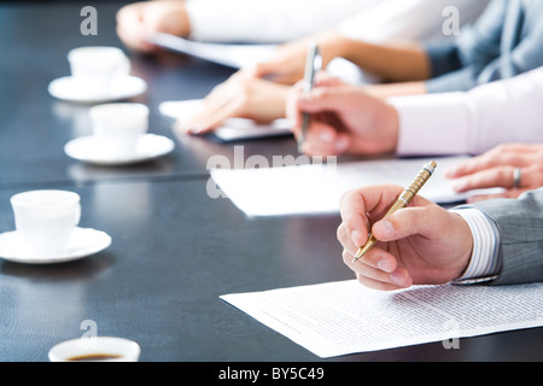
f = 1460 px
If you measured the white saucer seen at (101, 158) with a tape, what would you get along its longest side? In the real world, the longest dimension of the white saucer seen at (101, 158) is about 15cm.
To grasp the gold ballpoint pen seen at (401, 203), what opening width is needed? The gold ballpoint pen seen at (401, 203) is approximately 1cm in width.
Determine whether the white saucer seen at (101, 158) or the white coffee cup seen at (95, 350) is closer to the camera. Comparing the white saucer seen at (101, 158) with the white coffee cup seen at (95, 350), the nearer to the camera is the white coffee cup.
What is the distance between the camera and the gold ballpoint pen seen at (401, 203)? Looking through the camera, the gold ballpoint pen seen at (401, 203) is about 143cm away.
Roughly how long would you say the gold ballpoint pen seen at (401, 203) is? The overall length of the gold ballpoint pen seen at (401, 203) works out to 13cm.
